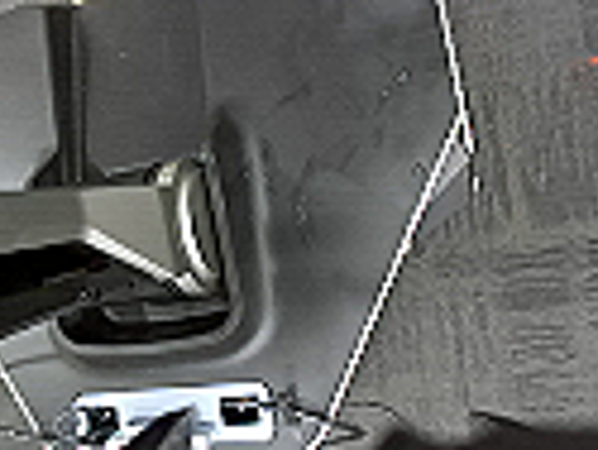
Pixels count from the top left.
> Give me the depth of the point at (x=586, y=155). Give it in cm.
63.1 centimeters
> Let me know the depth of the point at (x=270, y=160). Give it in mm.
408 millimeters
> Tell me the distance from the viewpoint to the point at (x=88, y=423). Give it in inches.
17.2 inches
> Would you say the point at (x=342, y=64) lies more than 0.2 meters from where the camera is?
yes
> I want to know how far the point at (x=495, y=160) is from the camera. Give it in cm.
65.1 centimeters
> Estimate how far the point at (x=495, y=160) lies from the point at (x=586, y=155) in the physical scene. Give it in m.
0.119 meters
